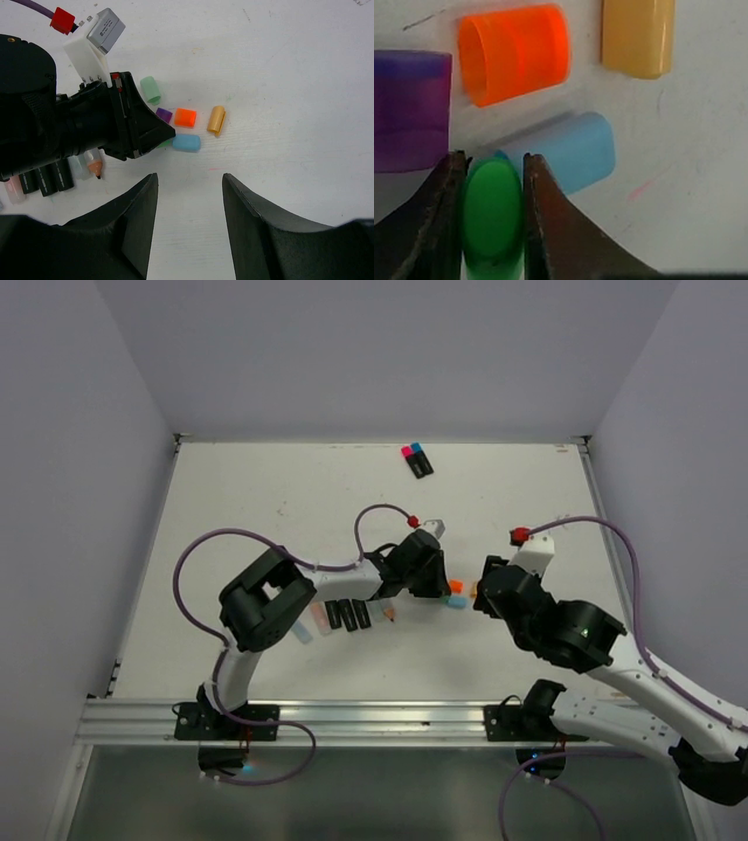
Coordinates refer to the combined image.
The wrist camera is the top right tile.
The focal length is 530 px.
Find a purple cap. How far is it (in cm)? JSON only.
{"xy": [401, 110], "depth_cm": 13.6}
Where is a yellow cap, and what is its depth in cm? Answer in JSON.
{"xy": [640, 14], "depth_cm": 17.4}
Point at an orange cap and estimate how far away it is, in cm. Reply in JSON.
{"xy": [515, 53], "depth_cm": 15.3}
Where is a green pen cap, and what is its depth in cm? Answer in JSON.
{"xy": [492, 214], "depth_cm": 12.8}
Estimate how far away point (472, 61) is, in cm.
15.2
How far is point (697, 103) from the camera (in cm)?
22.4
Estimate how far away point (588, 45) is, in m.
0.184
